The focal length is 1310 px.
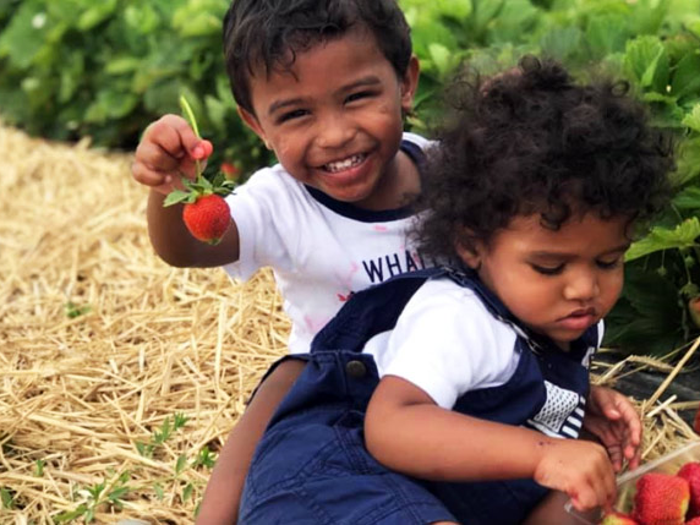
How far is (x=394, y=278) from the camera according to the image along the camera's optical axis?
2714 mm

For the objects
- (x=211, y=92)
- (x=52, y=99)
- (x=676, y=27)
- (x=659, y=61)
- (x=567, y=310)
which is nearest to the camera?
(x=567, y=310)

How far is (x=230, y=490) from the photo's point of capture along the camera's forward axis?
2.91m

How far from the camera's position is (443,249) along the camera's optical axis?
2730 mm

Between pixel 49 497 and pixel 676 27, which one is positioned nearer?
pixel 49 497

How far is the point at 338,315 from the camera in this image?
9.10 feet

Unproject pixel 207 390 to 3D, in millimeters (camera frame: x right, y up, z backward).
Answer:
(-417, -376, -3824)

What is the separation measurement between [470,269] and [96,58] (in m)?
4.15

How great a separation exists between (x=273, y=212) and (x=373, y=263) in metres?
0.26

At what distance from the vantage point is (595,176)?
2.46m

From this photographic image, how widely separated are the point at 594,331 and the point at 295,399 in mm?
686

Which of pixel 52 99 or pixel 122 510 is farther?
pixel 52 99

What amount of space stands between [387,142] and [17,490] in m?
1.28

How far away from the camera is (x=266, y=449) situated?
8.86 feet

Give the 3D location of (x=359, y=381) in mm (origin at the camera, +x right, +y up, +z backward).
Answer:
(19, -245, -2689)

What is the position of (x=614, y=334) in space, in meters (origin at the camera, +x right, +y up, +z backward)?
(0.77, -0.21, -3.77)

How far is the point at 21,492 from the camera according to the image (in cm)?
329

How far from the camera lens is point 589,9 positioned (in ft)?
14.6

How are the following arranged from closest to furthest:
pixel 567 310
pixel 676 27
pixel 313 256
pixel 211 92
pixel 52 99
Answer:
pixel 567 310, pixel 313 256, pixel 676 27, pixel 211 92, pixel 52 99

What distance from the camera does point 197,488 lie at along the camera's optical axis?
129 inches

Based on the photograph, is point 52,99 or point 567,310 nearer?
point 567,310

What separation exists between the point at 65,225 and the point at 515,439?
3.48m

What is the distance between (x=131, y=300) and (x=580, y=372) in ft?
7.21
